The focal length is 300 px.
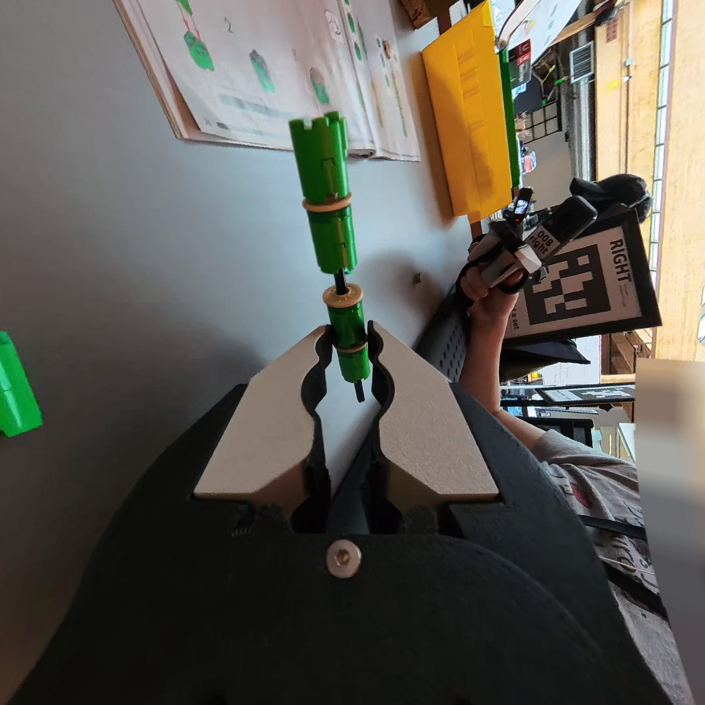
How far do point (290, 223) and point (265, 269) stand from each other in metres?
0.038

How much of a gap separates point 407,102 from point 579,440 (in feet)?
4.965

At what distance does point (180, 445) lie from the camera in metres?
0.075

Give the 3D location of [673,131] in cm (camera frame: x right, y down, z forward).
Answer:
(476.0, -327.6, 438.0)

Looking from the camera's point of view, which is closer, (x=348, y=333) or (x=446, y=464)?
(x=446, y=464)

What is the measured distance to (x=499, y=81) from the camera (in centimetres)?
45.5

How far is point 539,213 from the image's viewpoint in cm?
321.8

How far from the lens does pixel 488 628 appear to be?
0.043m

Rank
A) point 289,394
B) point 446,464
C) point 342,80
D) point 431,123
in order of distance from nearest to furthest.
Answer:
point 446,464
point 289,394
point 342,80
point 431,123

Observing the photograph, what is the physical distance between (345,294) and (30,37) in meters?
0.115

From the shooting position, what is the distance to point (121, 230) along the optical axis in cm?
9.7

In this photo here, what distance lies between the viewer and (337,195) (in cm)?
9.4

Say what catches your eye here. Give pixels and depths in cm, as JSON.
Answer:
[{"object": "green stem assembly", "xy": [335, 244], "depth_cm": 10.5}, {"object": "grey tabletop", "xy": [114, 228], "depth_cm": 9.5}]

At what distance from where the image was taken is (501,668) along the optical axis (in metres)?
0.039

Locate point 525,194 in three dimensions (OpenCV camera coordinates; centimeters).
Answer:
(27.4, -25.1, 46.9)

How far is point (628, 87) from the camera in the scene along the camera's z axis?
15.875ft

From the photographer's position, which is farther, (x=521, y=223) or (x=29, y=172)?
(x=521, y=223)

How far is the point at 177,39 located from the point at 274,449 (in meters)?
0.165
